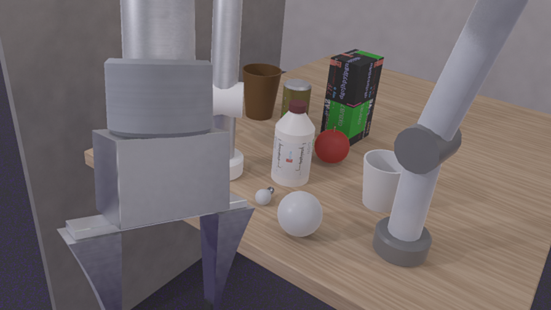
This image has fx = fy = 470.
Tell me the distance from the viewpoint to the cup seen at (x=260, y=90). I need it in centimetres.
99.4
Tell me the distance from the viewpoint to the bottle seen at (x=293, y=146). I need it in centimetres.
77.6
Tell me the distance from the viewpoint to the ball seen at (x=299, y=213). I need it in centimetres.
65.8
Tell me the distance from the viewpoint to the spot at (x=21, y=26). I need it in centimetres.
90.3
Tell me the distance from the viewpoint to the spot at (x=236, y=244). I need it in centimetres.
34.5
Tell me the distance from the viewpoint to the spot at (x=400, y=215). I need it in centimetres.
64.1
